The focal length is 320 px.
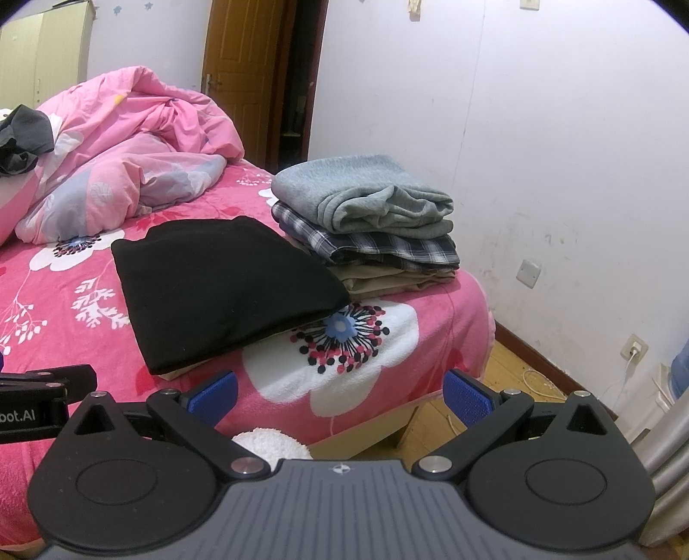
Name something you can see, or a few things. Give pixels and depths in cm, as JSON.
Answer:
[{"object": "floor", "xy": [508, 370], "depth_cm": 108.3}]

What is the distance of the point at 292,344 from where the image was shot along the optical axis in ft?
1.171

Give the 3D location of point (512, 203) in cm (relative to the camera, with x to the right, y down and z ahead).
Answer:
(61.5, -33.6, 101.9)

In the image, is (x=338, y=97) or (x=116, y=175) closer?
(x=116, y=175)

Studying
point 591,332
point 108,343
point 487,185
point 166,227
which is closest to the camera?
point 108,343

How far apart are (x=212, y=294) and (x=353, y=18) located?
1.887m

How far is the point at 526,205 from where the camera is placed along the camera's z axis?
977mm

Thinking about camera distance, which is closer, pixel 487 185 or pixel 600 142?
pixel 600 142

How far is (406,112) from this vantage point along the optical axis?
1285 millimetres

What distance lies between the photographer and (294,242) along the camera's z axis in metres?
0.493

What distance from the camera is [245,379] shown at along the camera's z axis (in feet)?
1.028

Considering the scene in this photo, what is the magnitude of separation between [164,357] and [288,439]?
0.503 feet

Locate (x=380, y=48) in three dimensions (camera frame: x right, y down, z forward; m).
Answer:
(0.191, -1.255, 1.267)

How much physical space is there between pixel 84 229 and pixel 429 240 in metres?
0.680

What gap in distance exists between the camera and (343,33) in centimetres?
142.5

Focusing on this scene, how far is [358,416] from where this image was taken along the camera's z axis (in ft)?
1.359

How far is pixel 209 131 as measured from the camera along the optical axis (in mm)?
956

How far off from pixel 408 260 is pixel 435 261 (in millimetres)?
44
